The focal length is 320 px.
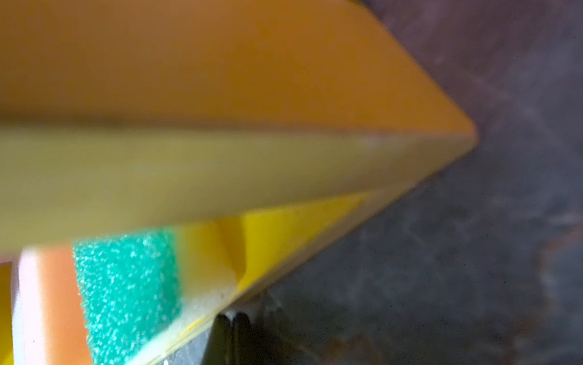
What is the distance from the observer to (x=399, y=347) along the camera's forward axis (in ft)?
0.23

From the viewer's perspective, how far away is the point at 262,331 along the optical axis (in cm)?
9.6

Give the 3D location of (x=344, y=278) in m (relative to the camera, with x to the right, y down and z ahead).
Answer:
(0.010, 0.019, 0.077)

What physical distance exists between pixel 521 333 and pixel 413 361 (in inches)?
0.73

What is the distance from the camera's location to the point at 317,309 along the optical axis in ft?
0.27

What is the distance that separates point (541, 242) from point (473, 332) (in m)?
0.02

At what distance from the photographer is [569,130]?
52 mm

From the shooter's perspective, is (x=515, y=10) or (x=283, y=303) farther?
(x=283, y=303)

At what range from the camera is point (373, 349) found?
0.07 meters

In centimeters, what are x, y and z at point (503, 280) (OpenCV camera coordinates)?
(3.1, 1.3, 5.9)

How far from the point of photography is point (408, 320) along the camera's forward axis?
2.72 inches

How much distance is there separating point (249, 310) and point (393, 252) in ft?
0.16

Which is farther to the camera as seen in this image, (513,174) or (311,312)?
(311,312)

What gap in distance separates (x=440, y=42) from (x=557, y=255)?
0.03m

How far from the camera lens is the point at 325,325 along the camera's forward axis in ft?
0.27

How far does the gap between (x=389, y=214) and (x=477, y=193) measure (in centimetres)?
1.5

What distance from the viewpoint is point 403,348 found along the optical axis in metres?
0.07

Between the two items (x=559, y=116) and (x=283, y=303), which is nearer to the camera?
(x=559, y=116)

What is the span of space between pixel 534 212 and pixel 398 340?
0.105ft

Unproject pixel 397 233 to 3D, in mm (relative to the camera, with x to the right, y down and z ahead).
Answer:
(19, 9, 69)

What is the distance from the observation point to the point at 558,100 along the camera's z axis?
5.2 cm
